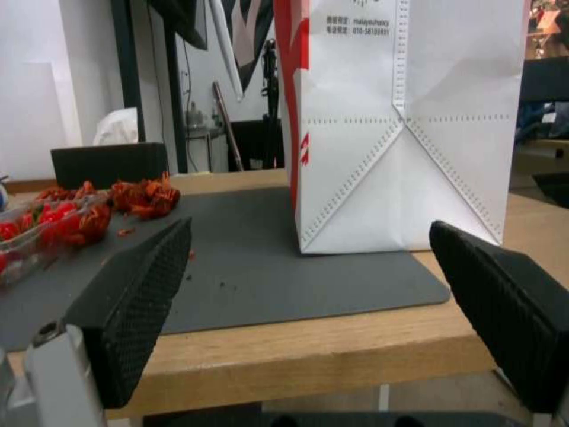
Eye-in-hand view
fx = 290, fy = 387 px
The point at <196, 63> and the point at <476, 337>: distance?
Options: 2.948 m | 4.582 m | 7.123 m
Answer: 2.948 m
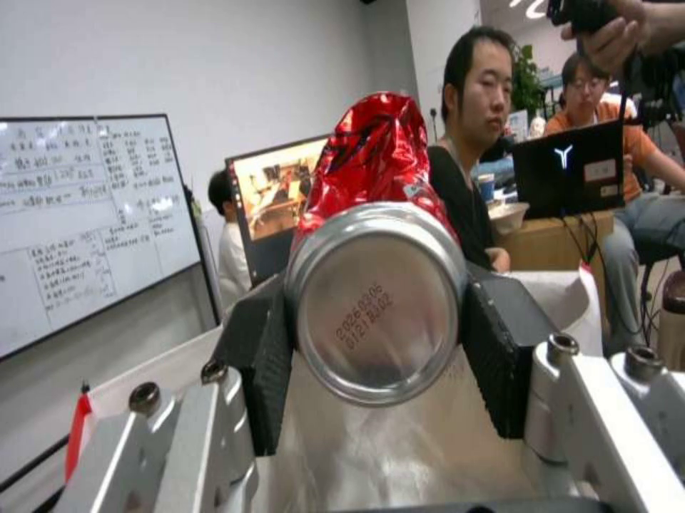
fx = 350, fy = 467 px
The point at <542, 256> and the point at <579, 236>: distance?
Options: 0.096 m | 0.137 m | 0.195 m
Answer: 0.137 m
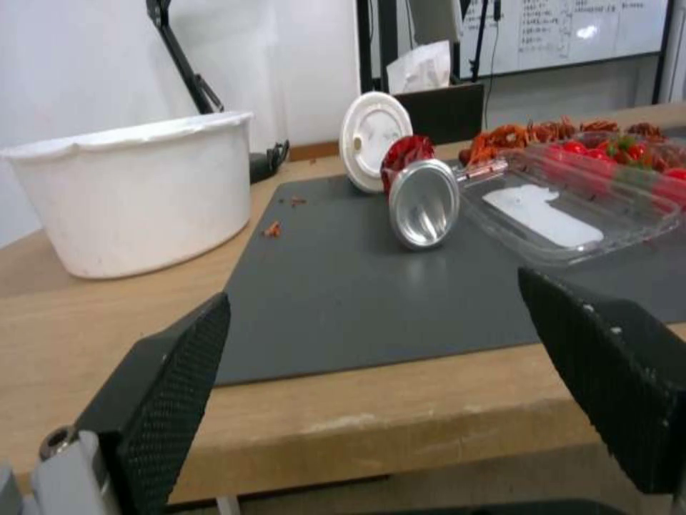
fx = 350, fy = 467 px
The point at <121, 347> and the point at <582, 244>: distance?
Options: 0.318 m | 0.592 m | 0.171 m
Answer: 0.318 m
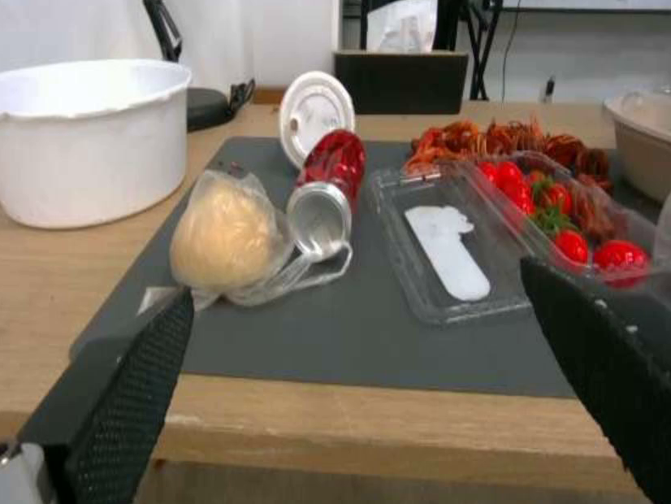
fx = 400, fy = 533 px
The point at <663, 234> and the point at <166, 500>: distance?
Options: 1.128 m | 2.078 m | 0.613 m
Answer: 1.128 m
